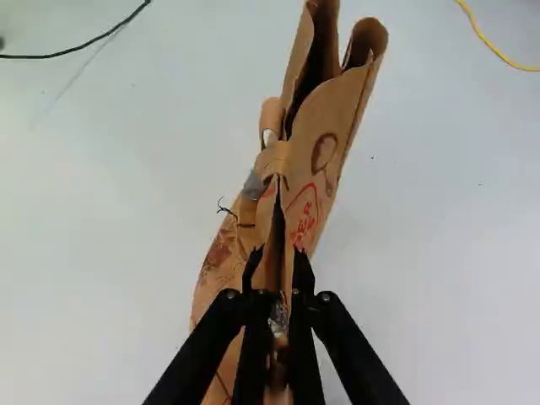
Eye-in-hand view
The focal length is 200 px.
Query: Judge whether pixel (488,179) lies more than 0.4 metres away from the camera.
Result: Yes.
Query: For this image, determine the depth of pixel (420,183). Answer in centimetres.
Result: 67.1
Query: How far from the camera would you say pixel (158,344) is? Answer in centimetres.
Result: 57.4
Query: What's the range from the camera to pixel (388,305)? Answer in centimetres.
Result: 60.8
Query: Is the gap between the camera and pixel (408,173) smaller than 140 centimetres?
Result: Yes.
